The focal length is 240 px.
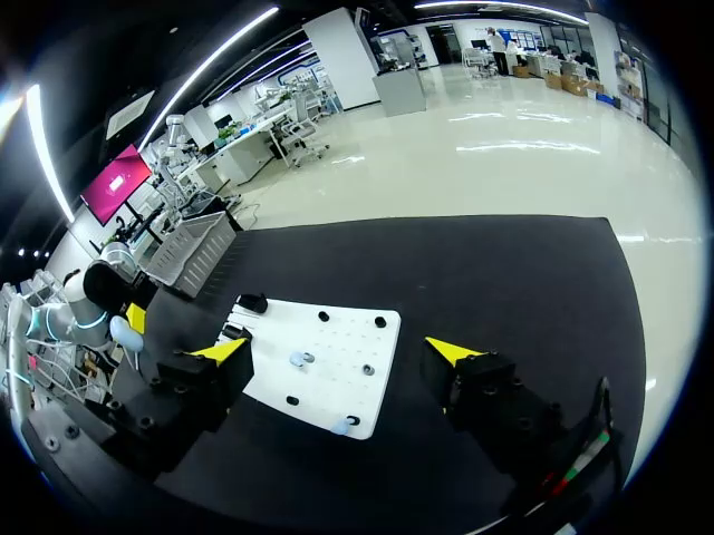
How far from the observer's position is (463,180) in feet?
5.21

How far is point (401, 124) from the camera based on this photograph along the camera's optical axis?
9.382ft

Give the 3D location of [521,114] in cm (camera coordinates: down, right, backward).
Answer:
(-196.6, 238.3, -201.1)

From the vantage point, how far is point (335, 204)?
6.551ft

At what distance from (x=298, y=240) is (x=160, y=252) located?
1.876ft

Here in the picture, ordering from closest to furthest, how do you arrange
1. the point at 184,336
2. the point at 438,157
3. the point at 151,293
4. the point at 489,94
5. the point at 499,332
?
the point at 499,332, the point at 184,336, the point at 151,293, the point at 438,157, the point at 489,94

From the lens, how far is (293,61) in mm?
4305

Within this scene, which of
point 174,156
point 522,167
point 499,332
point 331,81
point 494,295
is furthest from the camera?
point 331,81

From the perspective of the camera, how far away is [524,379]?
16.7cm

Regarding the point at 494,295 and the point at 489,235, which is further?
the point at 489,235

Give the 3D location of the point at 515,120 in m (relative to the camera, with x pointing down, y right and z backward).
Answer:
(-1.732, 2.131, -1.943)

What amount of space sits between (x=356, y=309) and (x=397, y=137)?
282.7cm

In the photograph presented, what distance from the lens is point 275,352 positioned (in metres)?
0.31

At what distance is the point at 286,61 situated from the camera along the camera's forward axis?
4282 millimetres

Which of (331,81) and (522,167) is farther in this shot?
(331,81)

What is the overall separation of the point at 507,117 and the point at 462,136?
3.129 feet

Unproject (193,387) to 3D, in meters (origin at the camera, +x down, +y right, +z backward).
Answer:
(0.039, -0.046, -0.054)

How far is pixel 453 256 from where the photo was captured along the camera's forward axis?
306 millimetres

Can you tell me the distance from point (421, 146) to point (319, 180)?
1.16 metres

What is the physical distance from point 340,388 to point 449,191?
1.67m

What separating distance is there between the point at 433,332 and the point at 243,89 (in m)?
6.87

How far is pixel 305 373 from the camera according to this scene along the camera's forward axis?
26.9 centimetres

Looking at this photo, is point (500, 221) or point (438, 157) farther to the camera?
point (438, 157)
